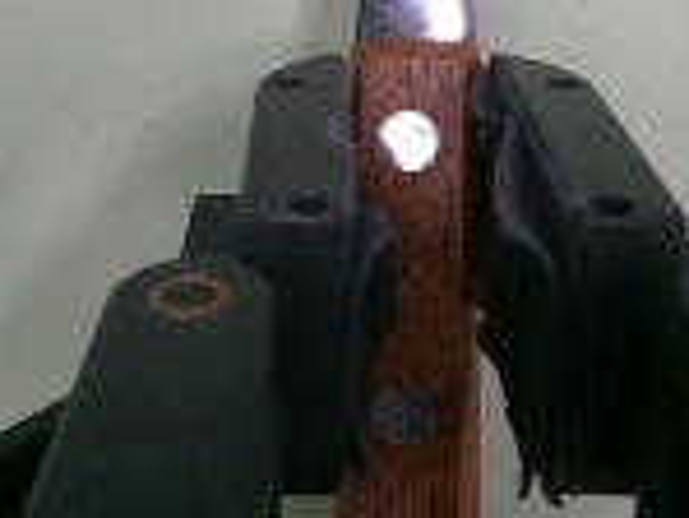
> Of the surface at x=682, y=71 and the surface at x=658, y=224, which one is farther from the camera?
My answer is the surface at x=682, y=71.
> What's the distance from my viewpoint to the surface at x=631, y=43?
That's 12.3 centimetres.
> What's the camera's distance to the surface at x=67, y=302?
The surface at x=67, y=302 sits about 11.5 centimetres away.
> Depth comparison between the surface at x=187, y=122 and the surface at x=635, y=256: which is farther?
The more distant is the surface at x=187, y=122.
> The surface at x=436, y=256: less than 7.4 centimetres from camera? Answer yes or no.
No
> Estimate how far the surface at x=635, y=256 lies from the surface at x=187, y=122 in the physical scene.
~5.8 centimetres
